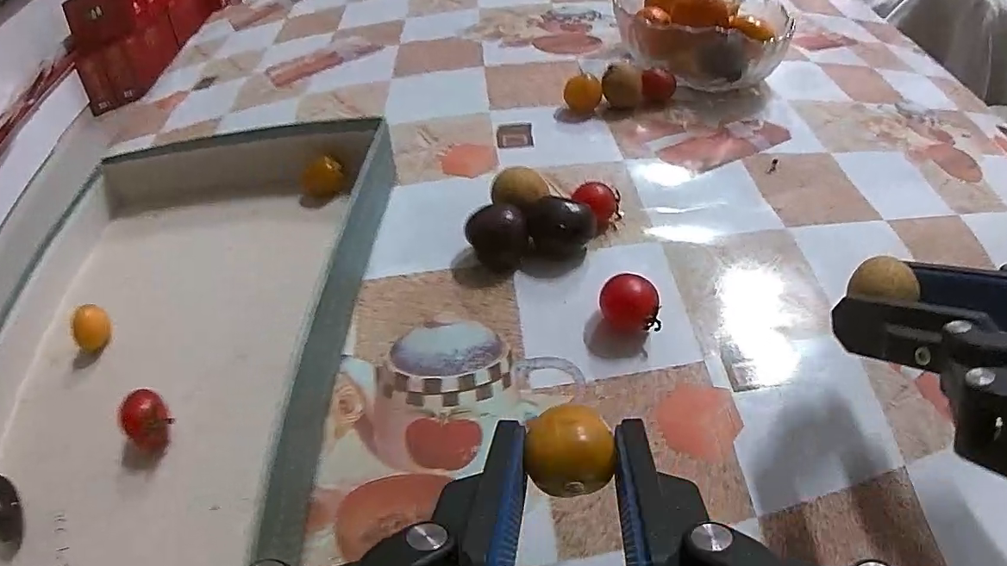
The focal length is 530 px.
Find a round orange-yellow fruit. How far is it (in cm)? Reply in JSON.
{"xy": [568, 447], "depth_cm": 11.2}
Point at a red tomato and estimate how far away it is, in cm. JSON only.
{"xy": [631, 303], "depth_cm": 19.3}
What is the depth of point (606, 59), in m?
0.354
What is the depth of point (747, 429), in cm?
17.8
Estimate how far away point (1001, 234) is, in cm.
25.3
